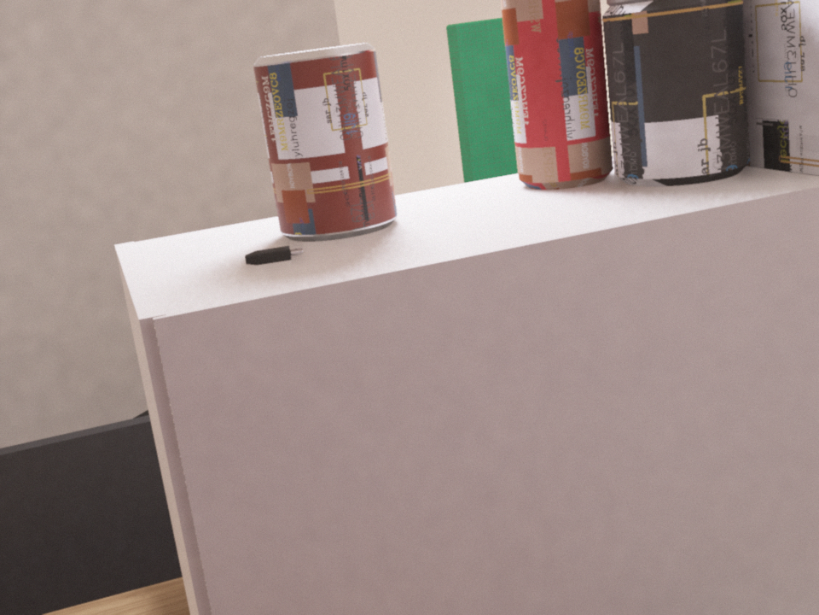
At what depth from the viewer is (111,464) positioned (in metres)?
1.020

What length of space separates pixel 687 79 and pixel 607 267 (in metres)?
0.147

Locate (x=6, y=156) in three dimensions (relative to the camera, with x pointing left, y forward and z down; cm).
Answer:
(142.4, 366.7, -53.2)

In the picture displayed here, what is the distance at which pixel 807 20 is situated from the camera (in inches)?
23.56

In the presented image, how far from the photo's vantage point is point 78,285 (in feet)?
13.055

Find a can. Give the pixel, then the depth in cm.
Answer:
(327, 142), 60.0 cm

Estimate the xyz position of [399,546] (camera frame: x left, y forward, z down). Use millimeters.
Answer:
(5, 550, 126)

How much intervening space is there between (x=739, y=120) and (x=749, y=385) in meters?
0.166

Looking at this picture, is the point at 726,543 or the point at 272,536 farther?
the point at 726,543

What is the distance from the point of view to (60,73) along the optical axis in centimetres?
389.6

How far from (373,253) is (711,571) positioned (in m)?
0.278

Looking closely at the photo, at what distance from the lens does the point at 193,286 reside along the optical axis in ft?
1.783

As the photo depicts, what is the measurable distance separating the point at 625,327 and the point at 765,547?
17.7 cm

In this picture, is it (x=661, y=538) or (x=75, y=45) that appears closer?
(x=661, y=538)

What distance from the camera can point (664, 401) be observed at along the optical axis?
0.583 m

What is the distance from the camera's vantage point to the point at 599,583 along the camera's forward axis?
595mm

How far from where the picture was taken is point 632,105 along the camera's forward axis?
0.643 meters

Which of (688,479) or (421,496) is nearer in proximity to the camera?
(421,496)
